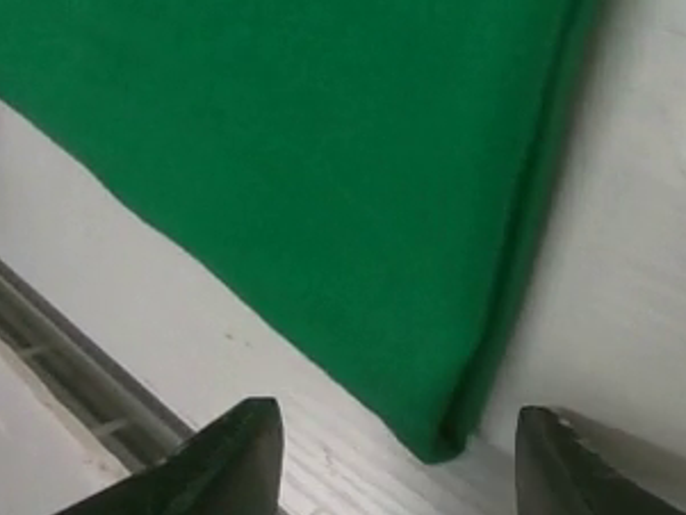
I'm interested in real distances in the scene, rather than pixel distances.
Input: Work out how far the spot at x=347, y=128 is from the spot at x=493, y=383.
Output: 2 inches
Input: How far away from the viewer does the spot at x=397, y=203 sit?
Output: 6 inches
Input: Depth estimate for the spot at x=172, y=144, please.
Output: 8 inches
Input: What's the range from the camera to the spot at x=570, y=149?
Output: 5 inches
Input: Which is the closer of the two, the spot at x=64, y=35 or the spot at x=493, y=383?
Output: The spot at x=493, y=383
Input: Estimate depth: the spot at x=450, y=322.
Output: 6 inches
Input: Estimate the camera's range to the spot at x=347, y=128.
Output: 6 inches
